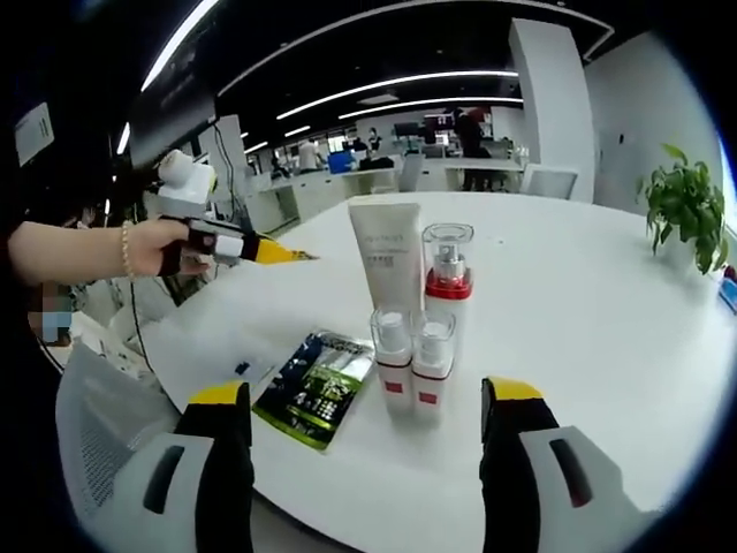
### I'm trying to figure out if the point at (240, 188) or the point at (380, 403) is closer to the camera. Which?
The point at (380, 403)

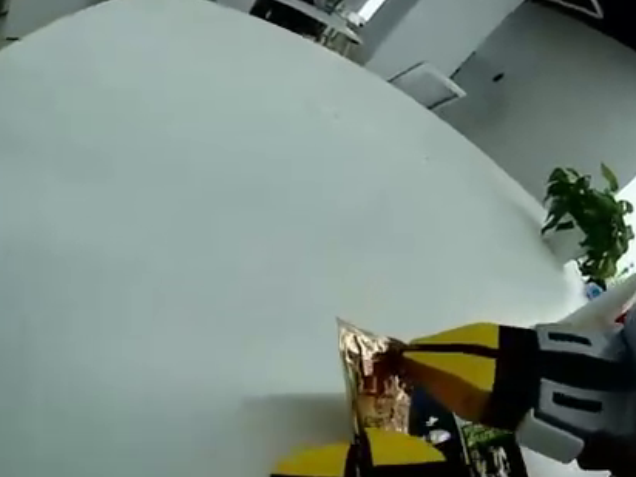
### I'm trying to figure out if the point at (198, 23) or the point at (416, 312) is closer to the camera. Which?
The point at (416, 312)

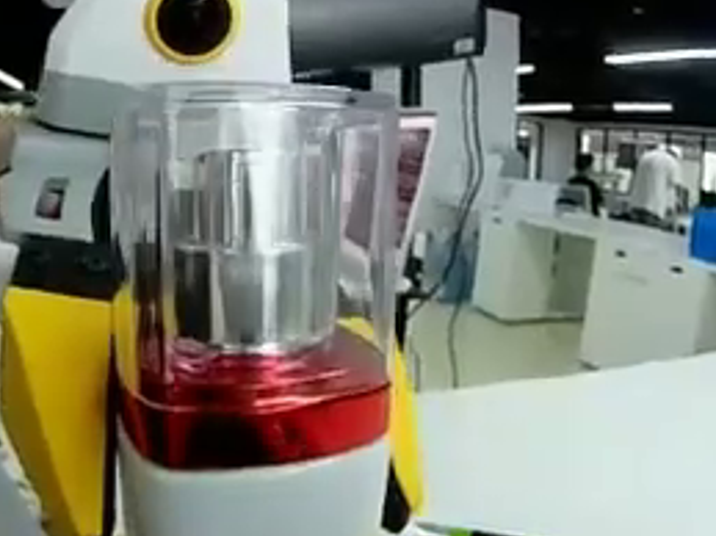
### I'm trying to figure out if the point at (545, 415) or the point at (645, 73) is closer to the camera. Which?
The point at (545, 415)

